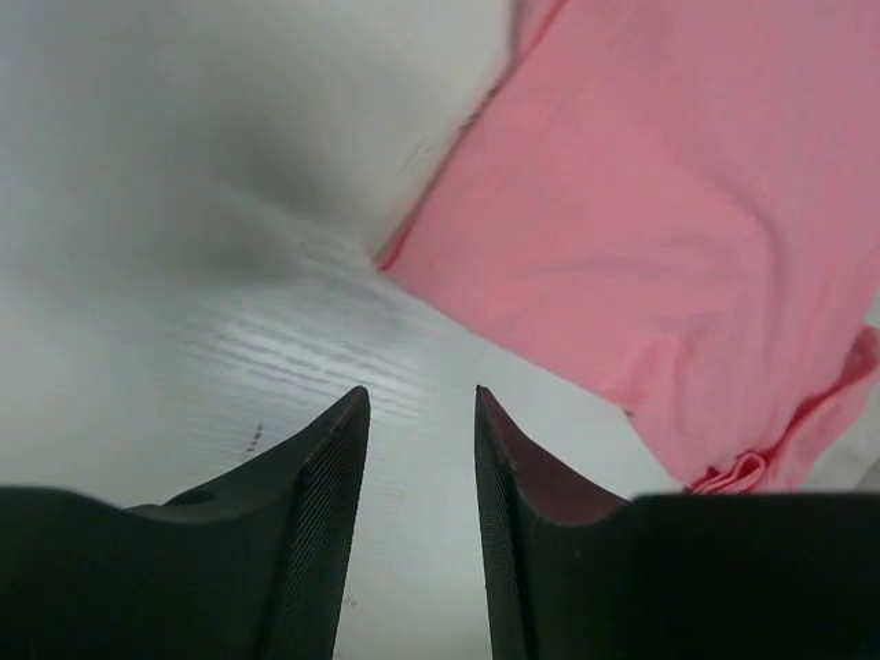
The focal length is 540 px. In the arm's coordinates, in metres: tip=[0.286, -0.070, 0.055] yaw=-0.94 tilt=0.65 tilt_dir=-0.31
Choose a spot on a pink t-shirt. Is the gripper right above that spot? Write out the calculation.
Pink t-shirt: at (660, 234)
Where the gripper would land: (353, 327)
Gap right in the image ~ 0.148 m
Gap up in the image ~ 0.009 m
Image right, in the arm's axes = (cos(yaw), sin(yaw)) = (cos(-0.94), sin(-0.94)) = (0.590, -0.808)
Image up, in the arm's axes = (-sin(yaw), cos(yaw)) = (0.808, 0.590)
Move = gap right * image right + gap up * image up = 0.148 * (0.590, -0.808) + 0.009 * (0.808, 0.590) = (0.095, -0.114) m
New position = tip + move = (0.286, -0.070) + (0.095, -0.114) = (0.381, -0.184) m
Length of the move = sqrt(0.095**2 + (-0.114)**2) = 0.148 m
Lined up (within 0.02 m)? 0.148 >= 0.02, so no
